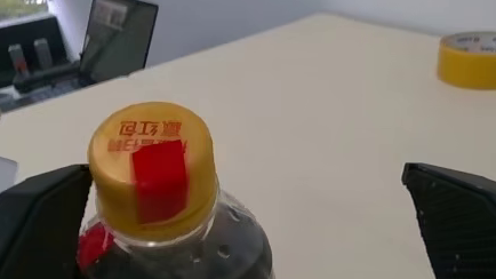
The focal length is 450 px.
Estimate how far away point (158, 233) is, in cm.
10.1
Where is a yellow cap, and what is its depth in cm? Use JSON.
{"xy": [156, 189], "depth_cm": 9.2}
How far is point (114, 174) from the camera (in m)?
0.093
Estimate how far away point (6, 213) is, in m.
0.072
